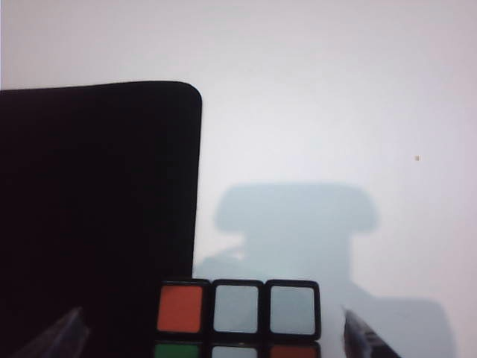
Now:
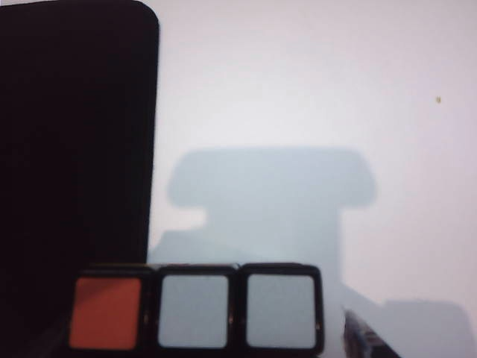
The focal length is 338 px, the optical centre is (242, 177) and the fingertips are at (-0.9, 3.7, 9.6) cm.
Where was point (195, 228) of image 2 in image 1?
[236, 249]
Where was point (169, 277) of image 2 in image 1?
[220, 286]
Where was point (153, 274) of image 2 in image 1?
[209, 284]
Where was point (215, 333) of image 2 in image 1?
[250, 323]
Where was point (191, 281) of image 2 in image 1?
[234, 289]
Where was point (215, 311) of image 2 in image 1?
[249, 309]
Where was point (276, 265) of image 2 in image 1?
[289, 280]
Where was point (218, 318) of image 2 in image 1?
[251, 314]
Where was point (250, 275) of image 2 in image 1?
[272, 286]
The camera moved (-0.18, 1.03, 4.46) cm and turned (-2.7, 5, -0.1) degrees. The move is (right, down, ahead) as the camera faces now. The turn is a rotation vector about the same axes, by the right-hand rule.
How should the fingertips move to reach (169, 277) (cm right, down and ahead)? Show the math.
In image 1: (220, 286)
Lens distortion: small
Without the rotation = (220, 286) rotated by (2.7, -5, 0.1) degrees = (190, 270)
Disparity in x = 190 − 169 = 21 px
Pixels from centre = 190 − 242 = -52 px
Depth = (focal length × move right − pixels from centre × move ahead) ÷ disparity = (338 × (-0.18) − (-52) × 4.46) ÷ 21 = (-60.84 − (-231.92)) ÷ 21 = 171.08 ÷ 21 = 8.1 cm
Right of the camera = (x − centre x) × depth ÷ focal length = (169 − 242) × 8.1 ÷ 338 = -1.7 cm
Down from the camera = (y − centre y) × depth ÷ focal length = (277 − 177) × 8.1 ÷ 338 = 2.4 cm
Offset = (right, down, depth) − fingertips = (-1.7, 2.4, 8.1) − (-0.9, 3.7, 9.6) = (-0.8, -1.3, -1.5) cm
Between the fingers? no
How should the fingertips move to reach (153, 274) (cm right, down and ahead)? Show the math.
In image 1: (209, 284)
Lens distortion: small
Without the rotation = (209, 284) rotated by (2.7, -5, 0.1) degrees = (179, 268)
Disparity in x = 179 − 153 = 26 px
Pixels from centre = 179 − 242 = -63 px
Depth = (focal length × move right − pixels from centre × move ahead) ÷ disparity = (338 × (-0.18) − (-63) × 4.46) ÷ 26 = (-60.84 − (-280.98)) ÷ 26 = 220.14 ÷ 26 = 8.5 cm
Right of the camera = (x − centre x) × depth ÷ focal length = (153 − 242) × 8.5 ÷ 338 = -2.2 cm
Down from the camera = (y − centre y) × depth ÷ focal length = (274 − 177) × 8.5 ÷ 338 = 2.4 cm
Offset = (right, down, depth) − fingertips = (-2.2, 2.4, 8.5) − (-0.9, 3.7, 9.6) = (-1.3, -1.3, -1.1) cm
Between the fingers? maybe
